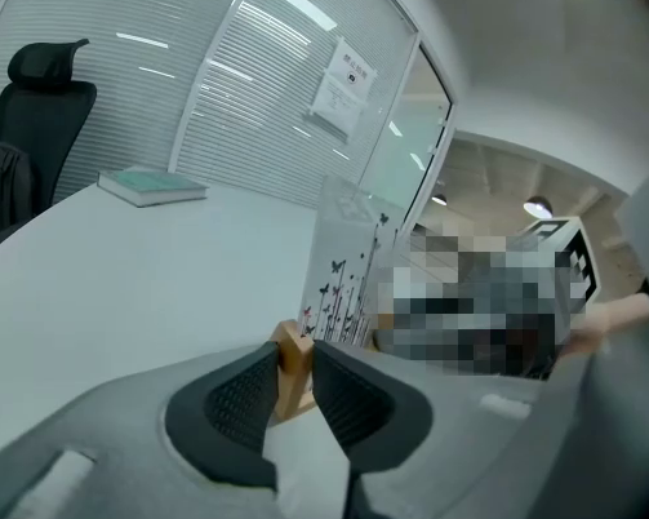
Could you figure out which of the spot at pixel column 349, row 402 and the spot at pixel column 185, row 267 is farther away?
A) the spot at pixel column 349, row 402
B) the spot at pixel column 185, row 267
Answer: B
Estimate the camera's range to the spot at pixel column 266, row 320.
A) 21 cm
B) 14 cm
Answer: A
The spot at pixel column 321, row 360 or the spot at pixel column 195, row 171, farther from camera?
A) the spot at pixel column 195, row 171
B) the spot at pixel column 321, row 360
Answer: A
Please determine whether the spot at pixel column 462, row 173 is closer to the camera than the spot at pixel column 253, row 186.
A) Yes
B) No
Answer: B
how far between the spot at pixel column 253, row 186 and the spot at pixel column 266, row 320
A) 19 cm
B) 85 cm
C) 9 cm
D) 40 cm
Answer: B
